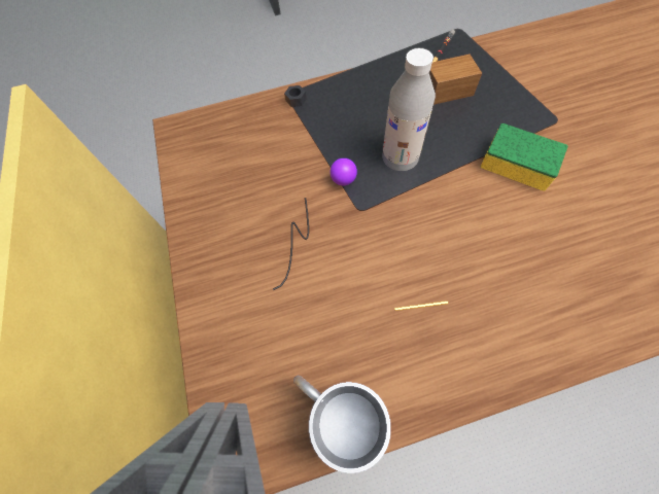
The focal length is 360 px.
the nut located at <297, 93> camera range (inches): 25.0
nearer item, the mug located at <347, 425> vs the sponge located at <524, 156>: mug
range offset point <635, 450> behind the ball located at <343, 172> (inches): 22.0
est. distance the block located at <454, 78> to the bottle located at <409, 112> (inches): 7.3
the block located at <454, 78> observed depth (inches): 22.7
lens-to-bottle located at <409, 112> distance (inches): 17.9
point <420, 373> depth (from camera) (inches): 16.9
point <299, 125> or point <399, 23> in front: point <299, 125>
